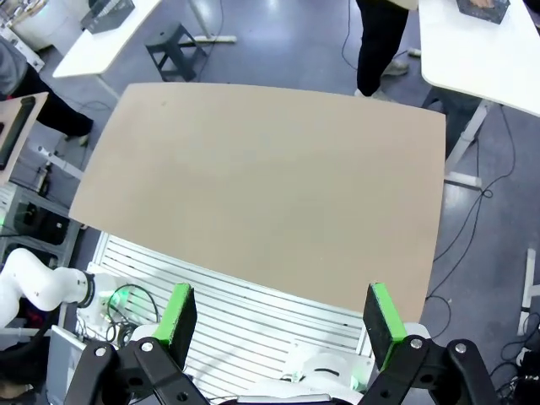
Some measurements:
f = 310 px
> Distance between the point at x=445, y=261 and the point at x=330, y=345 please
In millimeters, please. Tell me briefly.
Just about 1025 mm.
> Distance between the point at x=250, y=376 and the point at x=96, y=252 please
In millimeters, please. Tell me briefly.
Just about 751 mm.
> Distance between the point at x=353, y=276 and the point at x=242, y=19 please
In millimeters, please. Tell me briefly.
Just about 2592 mm.
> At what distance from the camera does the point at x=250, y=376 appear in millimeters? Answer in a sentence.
That's 813 mm.
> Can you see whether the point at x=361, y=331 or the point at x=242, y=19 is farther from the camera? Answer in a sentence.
The point at x=242, y=19 is the farther one.
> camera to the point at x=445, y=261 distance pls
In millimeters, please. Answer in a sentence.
Its depth is about 1458 mm.
